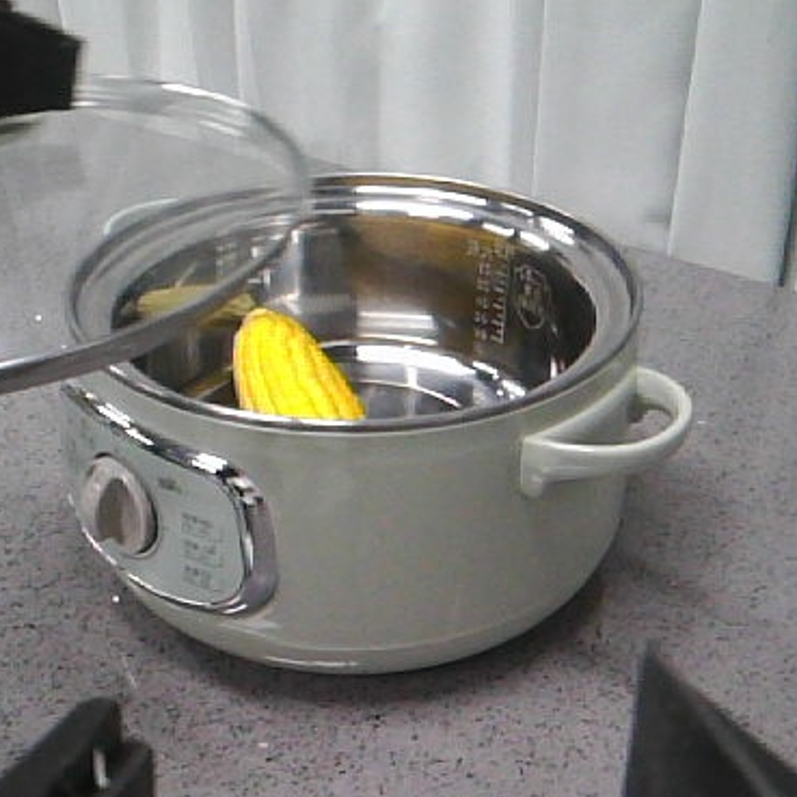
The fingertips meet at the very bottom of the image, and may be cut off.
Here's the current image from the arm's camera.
Question: What's the distance between the gripper's fingertips and the corn seen at x=294, y=370? In centimeters, please.
Answer: 35.9

Question: Quick one: fingertip distance to the pot seen at x=392, y=491? In centimeters, please.
Answer: 25.0

